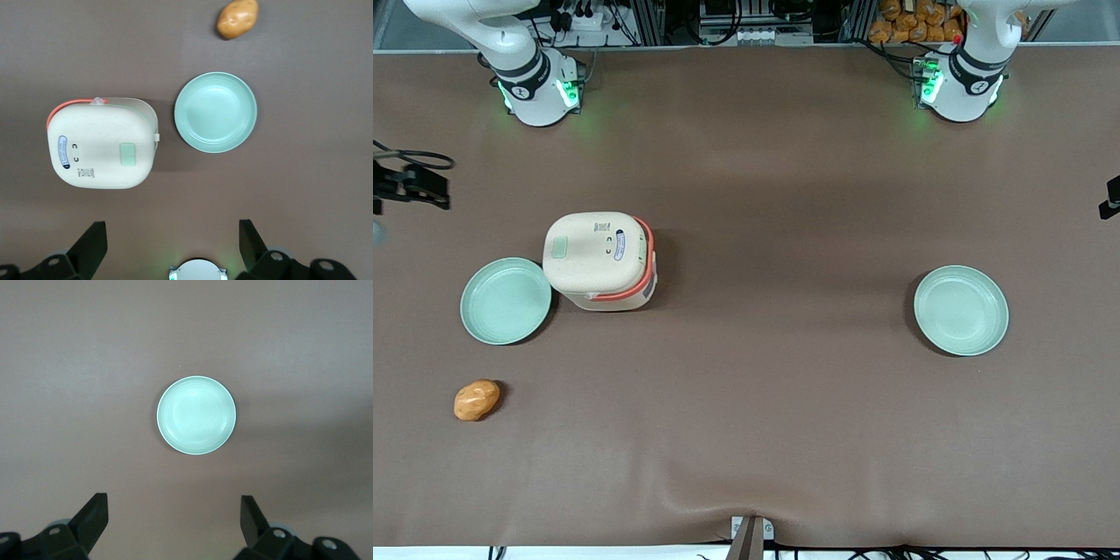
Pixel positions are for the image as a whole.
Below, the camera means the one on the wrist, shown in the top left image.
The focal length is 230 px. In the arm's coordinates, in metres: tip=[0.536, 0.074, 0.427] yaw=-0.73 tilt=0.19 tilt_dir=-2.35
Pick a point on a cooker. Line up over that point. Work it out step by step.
Cooker: at (102, 150)
Spot straight below the gripper: (187, 109)
Gap right in the picture ≈ -0.149 m
Gap up in the picture ≈ -0.038 m
Picture right, in the arm's axes = (cos(yaw), sin(yaw)) = (cos(-0.73), sin(-0.73)) = (0.745, -0.667)
Picture up, in the arm's axes = (-sin(yaw), cos(yaw)) = (0.667, 0.745)
Move = gap right × picture right + gap up × picture up = -0.149 × (0.745, -0.667) + (-0.038) × (0.667, 0.745) = (-0.136, 0.071) m
Target = tip + move = (0.536, 0.074) + (-0.136, 0.071) = (0.400, 0.145) m
Distance to move = √((-0.136)² + 0.071²) = 0.153 m
Lined up already (within 0.02 m)? 0.153 ≥ 0.02, so no
